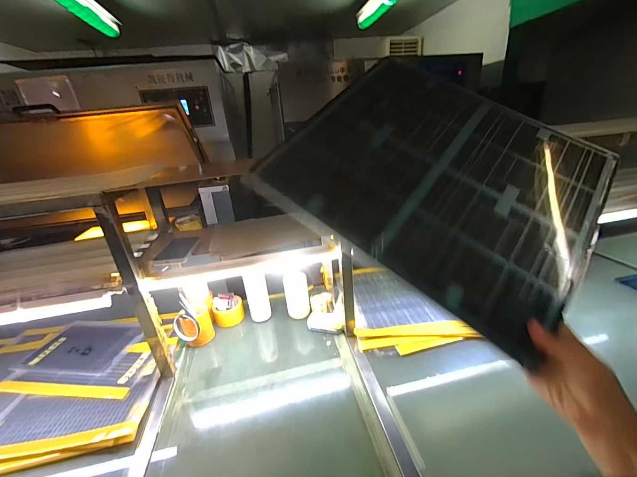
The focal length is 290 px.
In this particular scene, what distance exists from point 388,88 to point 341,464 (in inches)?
27.68

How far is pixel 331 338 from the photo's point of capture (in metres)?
0.845

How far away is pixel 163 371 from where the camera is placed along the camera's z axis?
735 millimetres

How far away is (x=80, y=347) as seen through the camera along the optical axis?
0.834m

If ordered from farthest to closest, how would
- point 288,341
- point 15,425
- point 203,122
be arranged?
point 203,122, point 288,341, point 15,425

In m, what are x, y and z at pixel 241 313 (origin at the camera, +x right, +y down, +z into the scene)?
(-0.251, 0.246, 0.942)

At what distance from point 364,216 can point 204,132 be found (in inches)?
76.36

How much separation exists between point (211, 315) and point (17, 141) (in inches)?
60.81

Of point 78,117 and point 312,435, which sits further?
point 78,117

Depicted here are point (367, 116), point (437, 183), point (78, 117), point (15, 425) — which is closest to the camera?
point (437, 183)

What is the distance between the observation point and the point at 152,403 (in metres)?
0.665

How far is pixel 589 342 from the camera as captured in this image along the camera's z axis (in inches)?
43.16

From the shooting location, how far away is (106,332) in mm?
899

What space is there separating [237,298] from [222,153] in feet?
4.734

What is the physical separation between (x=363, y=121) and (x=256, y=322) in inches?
27.79

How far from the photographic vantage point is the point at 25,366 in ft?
2.541

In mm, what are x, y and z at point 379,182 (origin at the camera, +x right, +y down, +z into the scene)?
(91, -84, 432)

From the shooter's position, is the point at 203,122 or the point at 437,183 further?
the point at 203,122

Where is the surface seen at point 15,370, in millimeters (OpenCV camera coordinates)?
(-794, 347, 758)

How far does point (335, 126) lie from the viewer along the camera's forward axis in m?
0.481

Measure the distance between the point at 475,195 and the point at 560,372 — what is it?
23.8 cm

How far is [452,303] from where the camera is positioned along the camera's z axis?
0.348 meters
